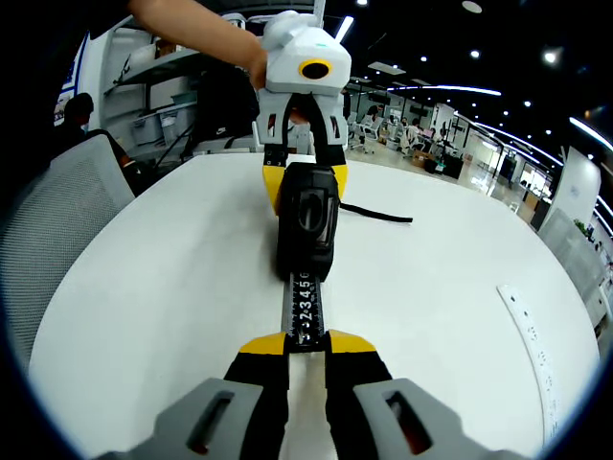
[request] Find the real distance, not the image one, between the spot at column 272, row 108 and the case at column 308, row 231. Measure in millimeters. Roughly is fine.
[reply] 127 mm
[request] Find the real distance, not the image one, between the spot at column 324, row 317 and the spot at column 441, row 127. Measure in millimeters. Roughly is fine.
[reply] 6479 mm
[request] Find the real distance, not the image one, between the spot at column 233, row 230 and the spot at column 193, row 160. Measure in millimeters. Roughly is fine.
[reply] 357 mm
